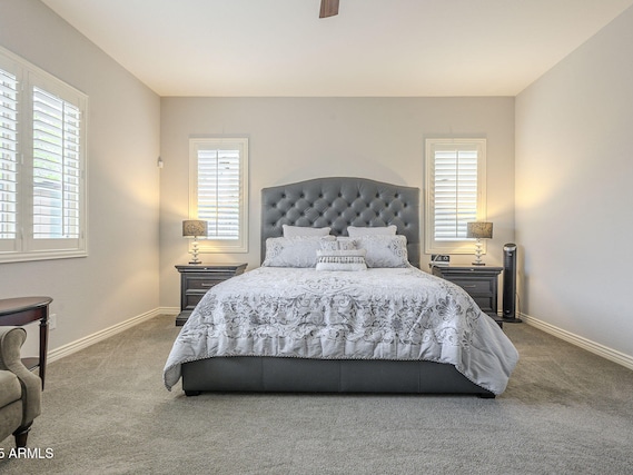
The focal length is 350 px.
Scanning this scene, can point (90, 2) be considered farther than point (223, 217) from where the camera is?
No

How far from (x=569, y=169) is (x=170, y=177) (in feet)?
16.1

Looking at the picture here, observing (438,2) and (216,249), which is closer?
(438,2)

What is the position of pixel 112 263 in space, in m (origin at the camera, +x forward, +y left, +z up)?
(3.97, 2.25, -0.28)

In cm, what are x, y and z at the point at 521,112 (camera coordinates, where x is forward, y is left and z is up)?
(455, -272, 165)

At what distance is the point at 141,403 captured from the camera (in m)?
2.34

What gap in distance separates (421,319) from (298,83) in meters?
3.40

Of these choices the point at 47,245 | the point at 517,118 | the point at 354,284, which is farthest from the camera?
the point at 517,118

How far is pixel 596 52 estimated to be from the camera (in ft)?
10.6

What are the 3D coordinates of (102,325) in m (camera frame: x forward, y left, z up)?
(3.79, 2.25, -0.93)

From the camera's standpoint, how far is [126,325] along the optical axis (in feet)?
13.7

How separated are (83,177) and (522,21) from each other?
433 cm

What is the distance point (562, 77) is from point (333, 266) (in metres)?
3.26

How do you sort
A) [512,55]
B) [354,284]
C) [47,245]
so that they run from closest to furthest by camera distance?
[354,284]
[47,245]
[512,55]

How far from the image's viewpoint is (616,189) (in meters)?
3.01

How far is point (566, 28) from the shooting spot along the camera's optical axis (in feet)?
10.3

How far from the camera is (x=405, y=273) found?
3271 mm

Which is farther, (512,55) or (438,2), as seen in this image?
(512,55)

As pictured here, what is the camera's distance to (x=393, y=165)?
15.6ft

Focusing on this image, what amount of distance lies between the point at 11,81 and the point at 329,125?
3.25 meters

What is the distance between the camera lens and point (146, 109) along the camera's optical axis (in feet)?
15.2

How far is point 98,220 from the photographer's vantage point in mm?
3740

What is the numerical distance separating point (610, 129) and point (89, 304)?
5228 mm
